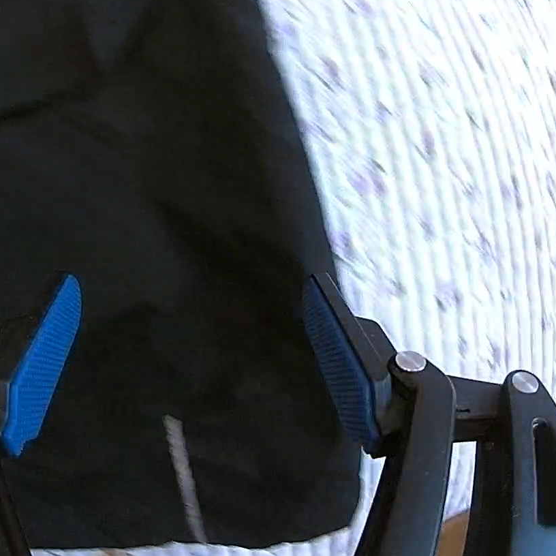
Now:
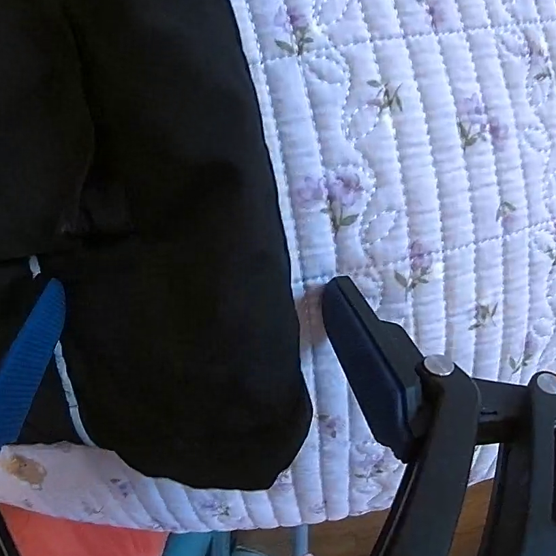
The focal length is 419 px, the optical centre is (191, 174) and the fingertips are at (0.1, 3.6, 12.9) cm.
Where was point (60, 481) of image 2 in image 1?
out of view
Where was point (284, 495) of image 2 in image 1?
[324, 542]
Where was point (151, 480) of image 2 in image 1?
[226, 550]
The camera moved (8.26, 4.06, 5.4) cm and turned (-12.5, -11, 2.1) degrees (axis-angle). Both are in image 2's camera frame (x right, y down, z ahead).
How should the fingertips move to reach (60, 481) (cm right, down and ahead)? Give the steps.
Same point in image 1: out of view, so can't triangulate
Depth by eye ≈ 15.6 cm
Right of the camera ≈ -6.4 cm
Down from the camera ≈ 15.0 cm
Offset = (right, down, depth) - fingertips = (-6.4, 15.0, 15.6) - (0.1, 3.6, 12.9) = (-6.5, 11.4, 2.7) cm
Would the fingertips close on that exact spot? no
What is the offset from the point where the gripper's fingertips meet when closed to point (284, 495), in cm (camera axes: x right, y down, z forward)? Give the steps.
Same point in image 1: (324, 542)
Lens distortion: too large to triangulate
Depth by eye ≈ 13.8 cm
Right of the camera ≈ 4.0 cm
Down from the camera ≈ 13.9 cm
Offset = (right, down, depth) - fingertips = (4.0, 13.9, 13.8) - (0.1, 3.6, 12.9) = (3.9, 10.3, 0.9) cm
Would the fingertips close on that exact spot? no
